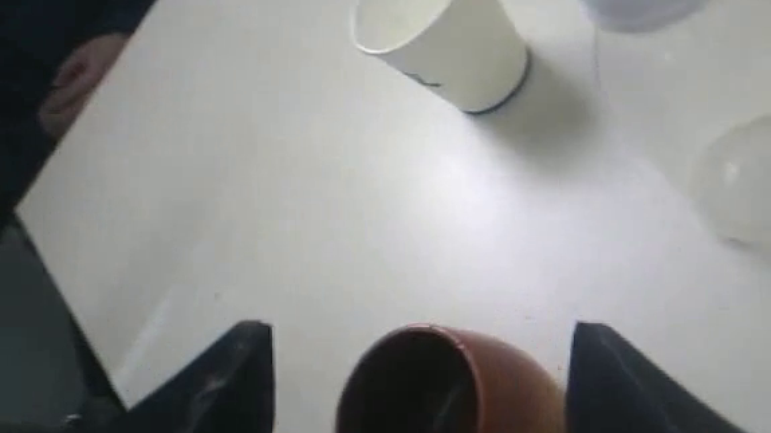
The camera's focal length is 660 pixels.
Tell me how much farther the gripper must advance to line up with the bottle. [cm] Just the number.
6.5

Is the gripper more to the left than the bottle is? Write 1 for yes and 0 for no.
1

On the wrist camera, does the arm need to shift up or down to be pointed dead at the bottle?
up

